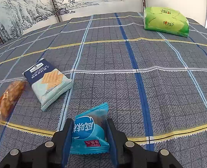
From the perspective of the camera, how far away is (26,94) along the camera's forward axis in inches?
7.07

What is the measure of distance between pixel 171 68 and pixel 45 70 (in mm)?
222

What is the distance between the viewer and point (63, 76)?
17.6 cm

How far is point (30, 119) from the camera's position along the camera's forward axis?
14.3cm

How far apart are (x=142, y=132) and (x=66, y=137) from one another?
0.081m

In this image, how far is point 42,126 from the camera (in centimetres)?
13.4

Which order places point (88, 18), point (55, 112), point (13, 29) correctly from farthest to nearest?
point (13, 29), point (88, 18), point (55, 112)

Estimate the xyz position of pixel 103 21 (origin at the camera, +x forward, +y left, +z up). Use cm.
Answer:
(39.0, -0.4, 22.9)

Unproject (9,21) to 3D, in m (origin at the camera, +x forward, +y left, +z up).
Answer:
(0.526, 0.613, 0.443)

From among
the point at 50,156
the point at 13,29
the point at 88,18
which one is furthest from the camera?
the point at 13,29

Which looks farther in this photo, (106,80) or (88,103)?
(106,80)

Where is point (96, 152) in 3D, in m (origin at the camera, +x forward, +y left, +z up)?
(0.091, 0.004, -0.060)

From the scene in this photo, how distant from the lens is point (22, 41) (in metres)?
0.429

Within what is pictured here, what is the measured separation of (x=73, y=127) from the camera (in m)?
0.103

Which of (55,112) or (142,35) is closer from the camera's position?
(55,112)

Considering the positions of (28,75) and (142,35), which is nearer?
(28,75)

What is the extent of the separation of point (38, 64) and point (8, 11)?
0.699 meters

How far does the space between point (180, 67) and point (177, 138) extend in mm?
131

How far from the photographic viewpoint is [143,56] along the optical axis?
0.691 feet

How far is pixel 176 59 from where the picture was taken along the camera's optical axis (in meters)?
0.199

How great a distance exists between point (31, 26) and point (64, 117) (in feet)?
2.445

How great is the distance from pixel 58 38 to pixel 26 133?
0.295 m

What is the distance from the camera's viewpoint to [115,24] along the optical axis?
353 millimetres
